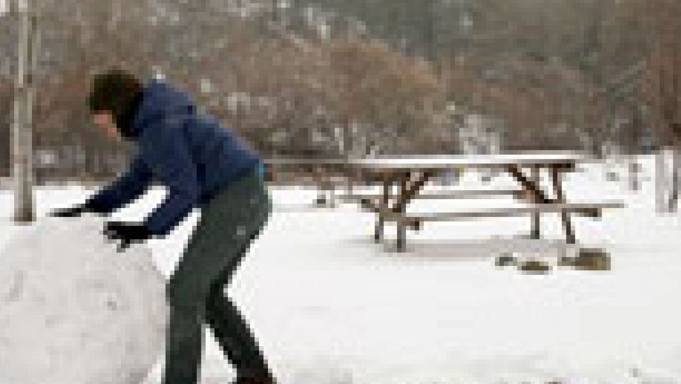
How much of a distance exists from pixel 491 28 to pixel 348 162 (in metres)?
42.0

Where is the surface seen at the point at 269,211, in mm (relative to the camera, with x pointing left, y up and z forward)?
(299, -83, 4134)

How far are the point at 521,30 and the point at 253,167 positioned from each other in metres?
46.0

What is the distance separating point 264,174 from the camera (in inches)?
161

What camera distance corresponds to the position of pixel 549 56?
4577 cm

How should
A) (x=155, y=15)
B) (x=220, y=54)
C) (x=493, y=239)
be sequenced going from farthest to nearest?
(x=220, y=54)
(x=155, y=15)
(x=493, y=239)

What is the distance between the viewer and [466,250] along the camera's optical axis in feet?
32.3

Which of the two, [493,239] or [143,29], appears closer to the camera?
[493,239]

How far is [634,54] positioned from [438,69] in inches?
671

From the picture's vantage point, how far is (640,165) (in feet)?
92.7

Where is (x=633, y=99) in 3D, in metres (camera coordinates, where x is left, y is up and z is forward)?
(-9.91, 3.11, 33.18)

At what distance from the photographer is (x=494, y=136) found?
37.8 meters

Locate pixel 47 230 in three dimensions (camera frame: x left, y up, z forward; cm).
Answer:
(123, -16, 413)

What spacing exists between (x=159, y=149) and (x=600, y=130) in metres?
33.8

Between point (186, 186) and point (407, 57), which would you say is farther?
point (407, 57)

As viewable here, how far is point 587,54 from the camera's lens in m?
43.2

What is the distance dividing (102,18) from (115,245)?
23.4m

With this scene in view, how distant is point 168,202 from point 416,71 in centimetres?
3425

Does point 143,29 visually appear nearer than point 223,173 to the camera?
No

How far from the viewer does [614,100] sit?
119 ft

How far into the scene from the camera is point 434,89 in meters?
36.5

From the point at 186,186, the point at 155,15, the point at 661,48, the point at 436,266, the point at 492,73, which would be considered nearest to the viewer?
the point at 186,186

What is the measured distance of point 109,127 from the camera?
3906 mm
